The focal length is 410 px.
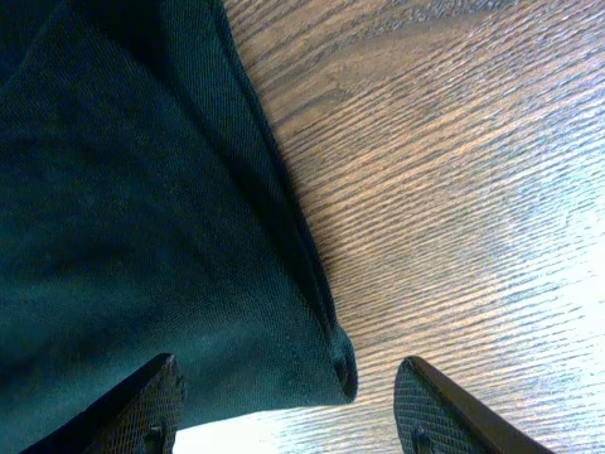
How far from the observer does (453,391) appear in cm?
7.3

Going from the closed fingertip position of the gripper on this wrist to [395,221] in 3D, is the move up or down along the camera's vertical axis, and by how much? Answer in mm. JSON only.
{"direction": "up", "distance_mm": 36}

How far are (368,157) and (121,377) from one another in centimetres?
13.2

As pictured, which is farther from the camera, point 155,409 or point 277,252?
point 277,252

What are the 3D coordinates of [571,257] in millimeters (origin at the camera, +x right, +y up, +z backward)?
(73, -8, -113)

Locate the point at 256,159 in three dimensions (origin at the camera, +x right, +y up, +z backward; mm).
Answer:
(-14, 21, -126)

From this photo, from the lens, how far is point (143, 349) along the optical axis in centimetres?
15.8

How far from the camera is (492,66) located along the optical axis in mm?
104

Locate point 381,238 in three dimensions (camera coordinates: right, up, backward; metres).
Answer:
(0.024, -0.004, -0.125)

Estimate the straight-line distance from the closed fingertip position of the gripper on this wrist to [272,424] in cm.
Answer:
7.7

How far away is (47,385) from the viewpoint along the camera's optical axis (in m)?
0.174

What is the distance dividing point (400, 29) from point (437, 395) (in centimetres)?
8.7

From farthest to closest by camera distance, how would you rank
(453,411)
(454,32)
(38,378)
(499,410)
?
(38,378) > (499,410) > (454,32) > (453,411)

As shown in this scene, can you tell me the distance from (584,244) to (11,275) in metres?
0.197

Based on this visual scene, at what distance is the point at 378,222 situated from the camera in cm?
12.3

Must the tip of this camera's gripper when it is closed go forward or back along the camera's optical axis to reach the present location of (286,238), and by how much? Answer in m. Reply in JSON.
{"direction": "forward", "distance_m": 0.037}

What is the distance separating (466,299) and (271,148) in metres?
0.074

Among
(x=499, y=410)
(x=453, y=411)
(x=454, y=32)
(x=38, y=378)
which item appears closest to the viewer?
(x=453, y=411)

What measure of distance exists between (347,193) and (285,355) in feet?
0.204

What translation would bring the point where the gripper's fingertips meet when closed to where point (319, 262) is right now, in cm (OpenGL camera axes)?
(0.9, 2.3, -3.7)

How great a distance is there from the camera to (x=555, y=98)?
0.336 feet

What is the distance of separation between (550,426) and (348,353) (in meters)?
0.065

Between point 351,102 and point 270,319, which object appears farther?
point 270,319

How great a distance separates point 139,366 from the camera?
0.160m

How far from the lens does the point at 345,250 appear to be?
0.128m

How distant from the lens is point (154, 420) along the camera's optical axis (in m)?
0.079

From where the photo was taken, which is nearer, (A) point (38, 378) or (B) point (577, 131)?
(B) point (577, 131)
